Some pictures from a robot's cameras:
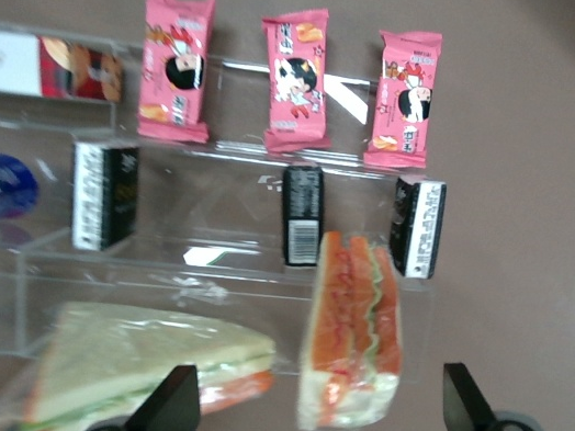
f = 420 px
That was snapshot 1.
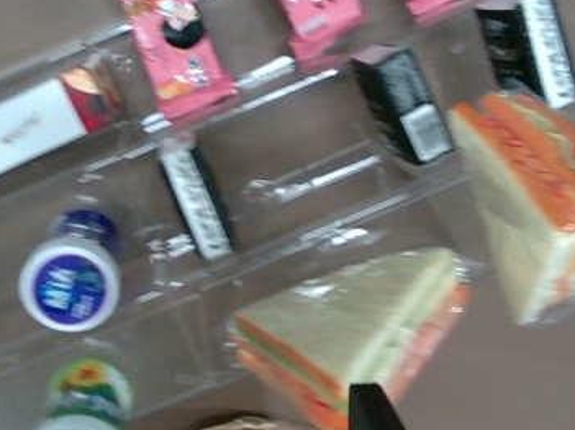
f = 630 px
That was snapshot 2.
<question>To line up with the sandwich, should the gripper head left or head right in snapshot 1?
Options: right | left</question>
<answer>left</answer>
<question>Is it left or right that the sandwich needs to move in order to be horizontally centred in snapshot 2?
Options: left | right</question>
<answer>left</answer>
